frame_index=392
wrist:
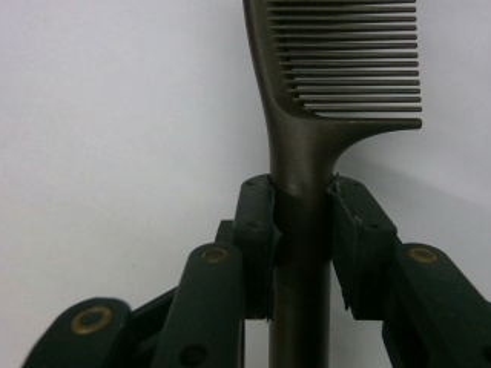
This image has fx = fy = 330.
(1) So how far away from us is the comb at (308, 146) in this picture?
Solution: Around 8.3 cm.
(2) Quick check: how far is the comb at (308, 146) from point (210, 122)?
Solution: Around 7.1 cm.
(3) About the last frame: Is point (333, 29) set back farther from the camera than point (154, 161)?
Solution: No.
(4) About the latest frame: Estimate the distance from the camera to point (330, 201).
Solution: Around 8.7 cm.
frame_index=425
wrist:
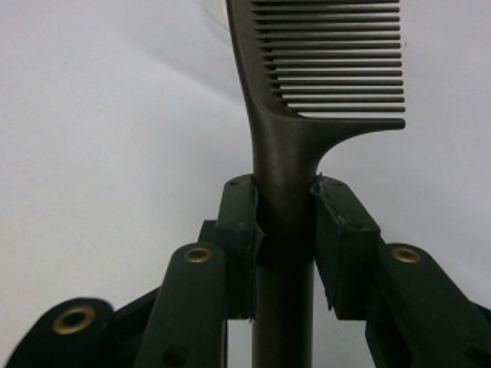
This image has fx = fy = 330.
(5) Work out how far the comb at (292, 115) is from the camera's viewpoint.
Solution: Around 8.8 cm.
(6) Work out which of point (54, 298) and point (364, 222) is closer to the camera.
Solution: Point (364, 222).
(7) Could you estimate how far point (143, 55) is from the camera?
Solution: Around 23.4 cm.
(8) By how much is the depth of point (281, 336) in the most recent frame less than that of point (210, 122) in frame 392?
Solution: 5.7 cm.
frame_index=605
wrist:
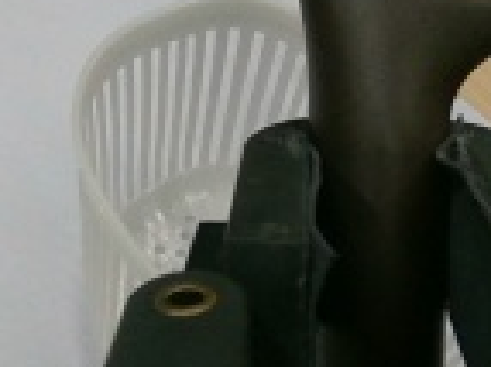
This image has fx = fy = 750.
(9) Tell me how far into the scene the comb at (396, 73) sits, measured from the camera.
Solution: Around 9.0 cm.
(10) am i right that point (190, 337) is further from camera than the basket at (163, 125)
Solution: No.
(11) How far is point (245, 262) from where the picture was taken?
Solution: Around 7.4 cm.
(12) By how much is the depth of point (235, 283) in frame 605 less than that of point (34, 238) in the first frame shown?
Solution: 8.3 cm.
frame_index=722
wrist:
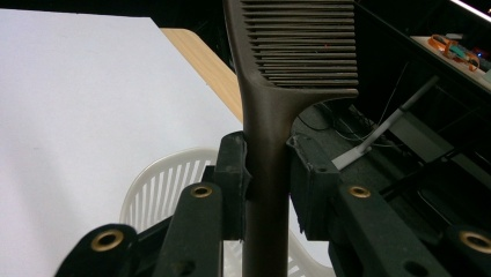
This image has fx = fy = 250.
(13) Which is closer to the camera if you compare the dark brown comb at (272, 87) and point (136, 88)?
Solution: The dark brown comb at (272, 87).
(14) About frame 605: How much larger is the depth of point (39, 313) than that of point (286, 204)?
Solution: Around 18.5 cm.
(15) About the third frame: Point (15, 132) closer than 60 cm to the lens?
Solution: Yes.
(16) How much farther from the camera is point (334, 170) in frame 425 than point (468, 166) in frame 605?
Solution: 9.4 cm.
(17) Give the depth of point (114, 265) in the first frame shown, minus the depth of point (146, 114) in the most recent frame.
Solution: -15.7 cm.
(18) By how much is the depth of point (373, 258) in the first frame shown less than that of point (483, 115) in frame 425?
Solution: 11.7 cm.
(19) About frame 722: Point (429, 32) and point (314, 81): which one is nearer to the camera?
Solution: Point (314, 81).
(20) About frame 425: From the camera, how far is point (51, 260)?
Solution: Around 17.8 cm.
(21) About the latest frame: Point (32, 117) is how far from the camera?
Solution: Around 24.9 cm.
